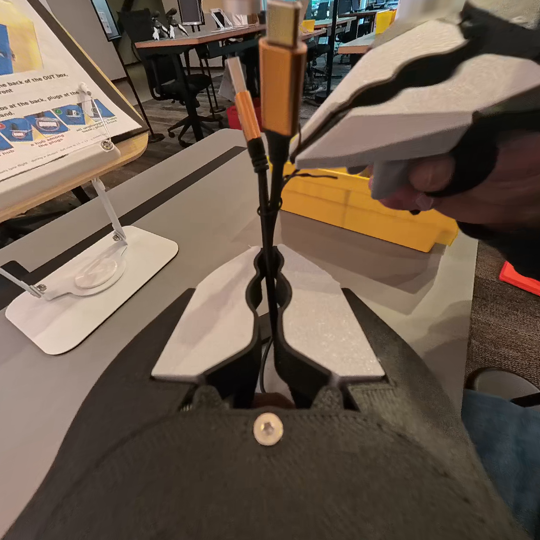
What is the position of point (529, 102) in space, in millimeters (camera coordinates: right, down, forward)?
(94, -60, 84)

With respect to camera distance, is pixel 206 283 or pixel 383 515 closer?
pixel 383 515

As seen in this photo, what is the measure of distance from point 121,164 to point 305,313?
0.345 metres

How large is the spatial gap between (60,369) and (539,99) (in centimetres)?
44.1

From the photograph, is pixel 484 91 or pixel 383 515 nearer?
pixel 383 515

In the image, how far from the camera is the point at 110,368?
66mm

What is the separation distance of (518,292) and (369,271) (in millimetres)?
1226

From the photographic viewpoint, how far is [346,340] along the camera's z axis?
73mm

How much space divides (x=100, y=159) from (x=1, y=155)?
0.083 metres

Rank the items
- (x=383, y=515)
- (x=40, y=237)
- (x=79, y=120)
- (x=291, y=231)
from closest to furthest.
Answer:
(x=383, y=515) → (x=79, y=120) → (x=291, y=231) → (x=40, y=237)

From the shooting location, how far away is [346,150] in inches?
3.61

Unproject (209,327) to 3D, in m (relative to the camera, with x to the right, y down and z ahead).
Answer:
(-0.020, 0.019, 0.077)

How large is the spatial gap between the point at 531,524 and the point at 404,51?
33.3cm

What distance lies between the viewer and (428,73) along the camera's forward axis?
4.18 inches

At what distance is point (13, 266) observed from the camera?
0.420 metres

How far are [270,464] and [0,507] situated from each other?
0.331 m

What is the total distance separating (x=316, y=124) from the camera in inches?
3.70

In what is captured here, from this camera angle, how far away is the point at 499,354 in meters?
0.902

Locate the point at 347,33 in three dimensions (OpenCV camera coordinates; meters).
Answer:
(1.386, -4.242, 4.168)

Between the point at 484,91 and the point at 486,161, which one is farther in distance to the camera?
the point at 486,161

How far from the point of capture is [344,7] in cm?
444.4

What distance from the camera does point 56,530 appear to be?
38mm

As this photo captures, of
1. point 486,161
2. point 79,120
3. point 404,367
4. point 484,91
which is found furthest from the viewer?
point 79,120
